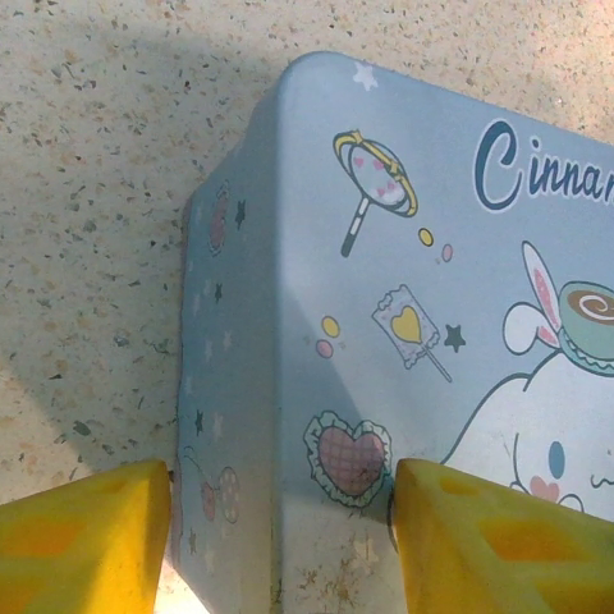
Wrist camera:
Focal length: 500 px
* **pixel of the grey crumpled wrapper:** No grey crumpled wrapper in this image
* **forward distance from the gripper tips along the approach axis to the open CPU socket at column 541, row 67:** No open CPU socket visible
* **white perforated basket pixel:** No white perforated basket in view
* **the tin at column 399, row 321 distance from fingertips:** 0.040m
